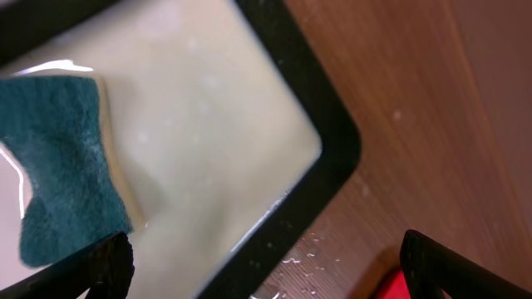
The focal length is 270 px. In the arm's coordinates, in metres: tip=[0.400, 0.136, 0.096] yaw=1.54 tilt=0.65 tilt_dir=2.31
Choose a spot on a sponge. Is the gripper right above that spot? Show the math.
Sponge: at (56, 138)
Going straight down, the gripper lands at: (195, 196)
Error right in the picture ≈ -0.072 m
Error up in the picture ≈ 0.038 m
Picture right, in the arm's axes = (cos(yaw), sin(yaw)) = (cos(1.54), sin(1.54)) = (0.031, 1.000)
Picture up, in the arm's axes = (-sin(yaw), cos(yaw)) = (-1.000, 0.031)
Move = error right × picture right + error up × picture up = -0.072 × (0.031, 1.000) + 0.038 × (-1.000, 0.031) = (-0.040, -0.071) m
Goal = tip + move = (0.400, 0.136) + (-0.040, -0.071) = (0.360, 0.065) m
Distance to move = √((-0.040)² + (-0.071)²) = 0.081 m
Lined up (within 0.02 m)? 0.081 ≥ 0.02, so no
